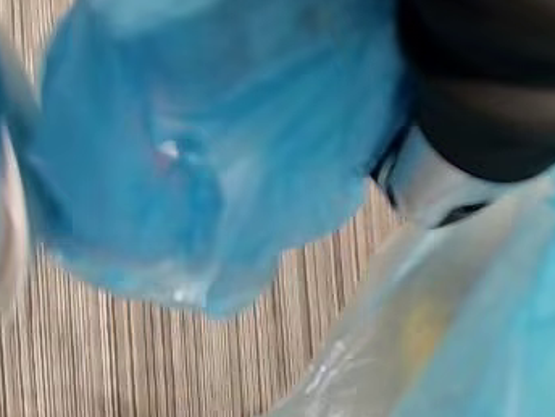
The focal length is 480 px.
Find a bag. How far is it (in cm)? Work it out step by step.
Position in the image: (221, 99)
Endpoints: (47, 53), (395, 130)
Size in the image = √((395 − 47)² + (130 − 53)²) = 356 px
Real size ≈ 5.8 cm
Distance from the camera = focal length × real size ÷ size in the image = 480 × 5.8 ÷ 356 = 7.8 cm
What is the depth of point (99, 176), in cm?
8.1
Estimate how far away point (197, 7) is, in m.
0.07
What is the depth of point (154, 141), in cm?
7.8
